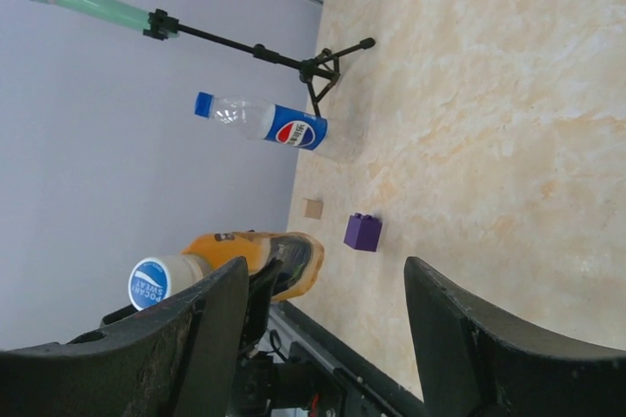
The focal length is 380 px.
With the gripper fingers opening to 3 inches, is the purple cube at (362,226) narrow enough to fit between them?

yes

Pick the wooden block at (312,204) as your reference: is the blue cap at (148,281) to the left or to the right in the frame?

left

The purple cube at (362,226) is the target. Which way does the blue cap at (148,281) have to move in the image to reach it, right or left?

right

